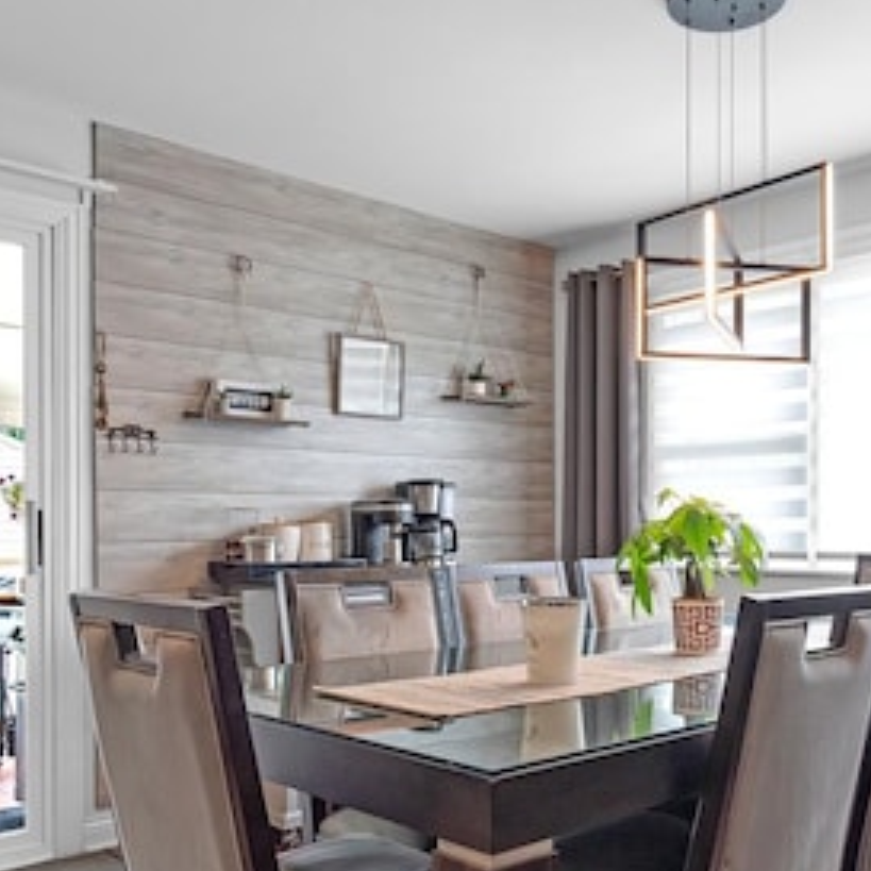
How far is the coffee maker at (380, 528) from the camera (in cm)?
422.3
